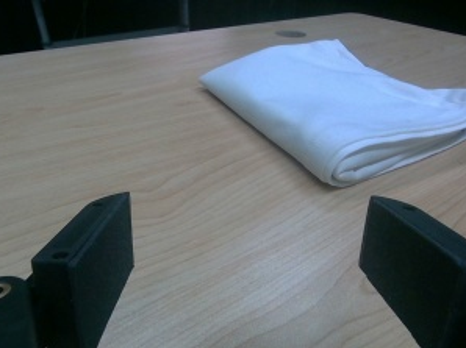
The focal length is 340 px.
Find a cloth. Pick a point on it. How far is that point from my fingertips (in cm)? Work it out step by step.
Where the fingertips would meet: pixel (243, 210), depth ≈ 11.4 cm
Cloth: pixel (352, 106), depth ≈ 25.0 cm
Forward = object depth - fingertip depth = 25.0 - 11.4 = 13.6 cm
Right of the fingertips ≈ 9.3 cm
Down from the fingertips ≈ -6.7 cm
Distance = √(forward² + right² + down²) = √(13.6² + 9.3² + (-6.7)²) = 17.8 cm
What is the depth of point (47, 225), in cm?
18.3
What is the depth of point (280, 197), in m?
0.205
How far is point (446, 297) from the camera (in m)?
0.067
